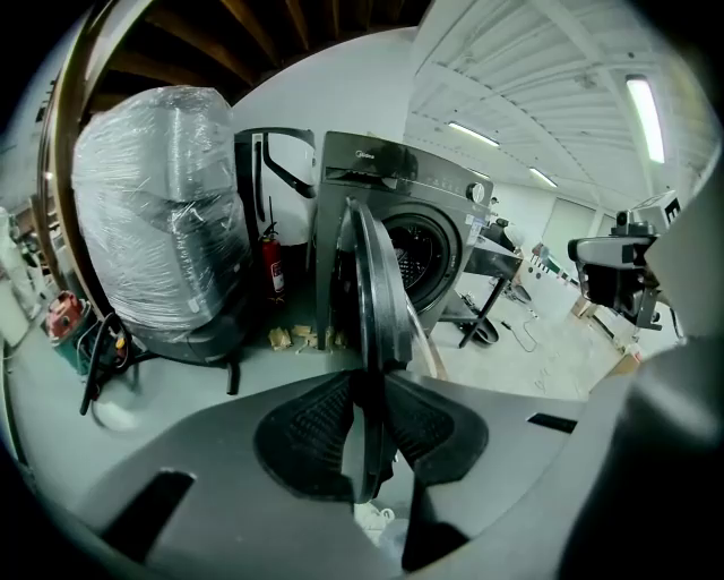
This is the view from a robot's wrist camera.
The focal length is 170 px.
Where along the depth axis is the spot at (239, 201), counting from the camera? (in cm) 66.1cm
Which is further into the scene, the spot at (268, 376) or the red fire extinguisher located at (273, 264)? the red fire extinguisher located at (273, 264)
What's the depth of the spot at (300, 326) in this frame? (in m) 0.863m
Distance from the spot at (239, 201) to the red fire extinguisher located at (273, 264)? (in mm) 361mm
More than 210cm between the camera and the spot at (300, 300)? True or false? false
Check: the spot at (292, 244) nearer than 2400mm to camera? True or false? true
